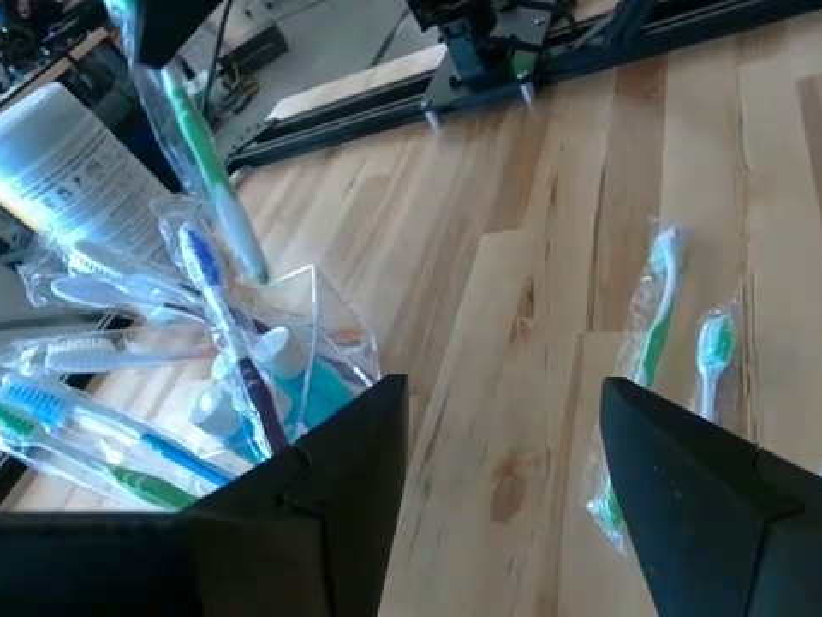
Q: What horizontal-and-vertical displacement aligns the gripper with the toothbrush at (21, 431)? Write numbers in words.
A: Left by nineteen centimetres / down by seven centimetres
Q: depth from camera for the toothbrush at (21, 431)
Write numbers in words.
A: Twenty-three centimetres
